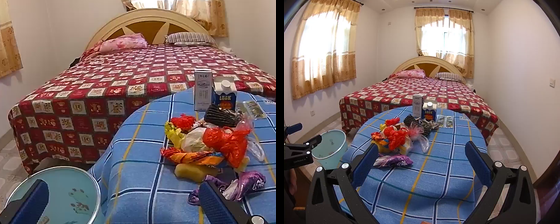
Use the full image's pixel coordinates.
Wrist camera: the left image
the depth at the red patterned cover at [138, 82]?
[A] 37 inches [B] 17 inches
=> A
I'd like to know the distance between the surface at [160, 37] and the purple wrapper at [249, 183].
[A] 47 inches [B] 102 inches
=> B
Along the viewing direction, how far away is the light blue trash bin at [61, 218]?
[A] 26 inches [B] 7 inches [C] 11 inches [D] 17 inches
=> D
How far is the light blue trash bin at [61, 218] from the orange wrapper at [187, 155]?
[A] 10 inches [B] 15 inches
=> B
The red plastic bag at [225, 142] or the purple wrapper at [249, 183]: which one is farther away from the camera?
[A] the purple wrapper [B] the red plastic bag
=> B
